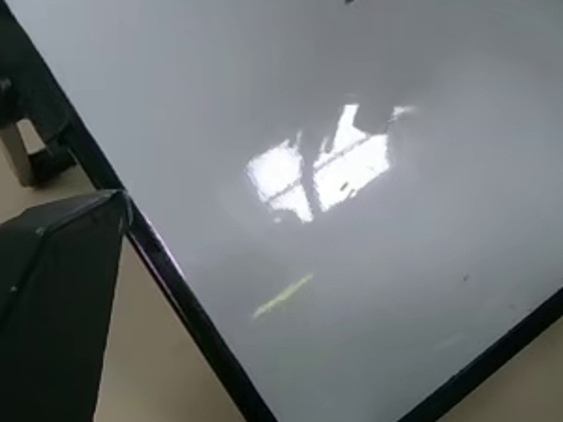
[request] what depth is the point at x=291, y=246 at
[reply] 6.4 inches.
[request] what depth is the point at x=119, y=17 at
[reply] 6.7 inches.
[request] what depth is the point at x=258, y=377 at
[reply] 6.1 inches.
[request] what depth is the point at x=338, y=77 at
[reply] 6.8 inches.
[request] what depth is the point at x=413, y=203 at
[reply] 6.6 inches.
[request] what depth is the point at x=385, y=179 at
[reply] 6.6 inches.
